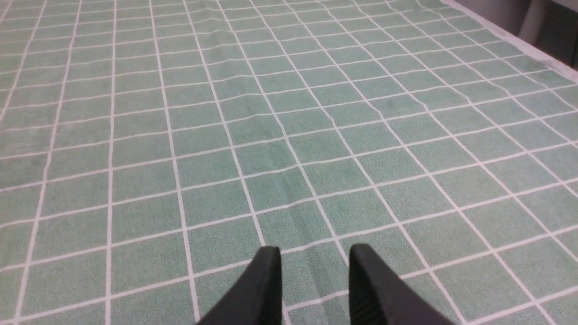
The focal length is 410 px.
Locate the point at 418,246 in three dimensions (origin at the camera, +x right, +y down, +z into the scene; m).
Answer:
(0.081, 0.051, 0.274)

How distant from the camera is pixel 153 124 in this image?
0.372m

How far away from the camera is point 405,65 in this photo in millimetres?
464

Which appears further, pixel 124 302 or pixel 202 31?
pixel 202 31

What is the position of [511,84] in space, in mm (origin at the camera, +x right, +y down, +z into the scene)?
(226, -90, 435)

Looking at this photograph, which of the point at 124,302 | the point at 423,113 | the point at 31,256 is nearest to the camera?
the point at 124,302

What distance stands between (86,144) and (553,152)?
39.7 centimetres

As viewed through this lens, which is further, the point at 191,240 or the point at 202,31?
the point at 202,31

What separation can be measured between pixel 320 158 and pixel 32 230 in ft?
0.702

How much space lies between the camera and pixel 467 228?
28.7 centimetres

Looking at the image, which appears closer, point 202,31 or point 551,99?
point 551,99

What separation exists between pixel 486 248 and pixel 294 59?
0.295 metres

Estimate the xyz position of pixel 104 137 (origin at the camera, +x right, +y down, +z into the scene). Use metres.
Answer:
(-0.168, -0.028, 0.357)

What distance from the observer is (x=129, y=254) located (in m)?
0.265

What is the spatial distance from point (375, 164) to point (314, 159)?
0.050 metres

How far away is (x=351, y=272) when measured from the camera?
0.360 ft

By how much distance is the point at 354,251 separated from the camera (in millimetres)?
108

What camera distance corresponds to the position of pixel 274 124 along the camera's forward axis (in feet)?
1.224

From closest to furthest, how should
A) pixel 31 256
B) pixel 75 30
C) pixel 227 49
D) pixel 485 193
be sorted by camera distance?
1. pixel 31 256
2. pixel 485 193
3. pixel 227 49
4. pixel 75 30

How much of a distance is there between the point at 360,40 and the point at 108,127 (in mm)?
310

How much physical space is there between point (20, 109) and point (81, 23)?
200 millimetres

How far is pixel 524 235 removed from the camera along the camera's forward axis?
0.283 m

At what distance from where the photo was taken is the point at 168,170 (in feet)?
1.069
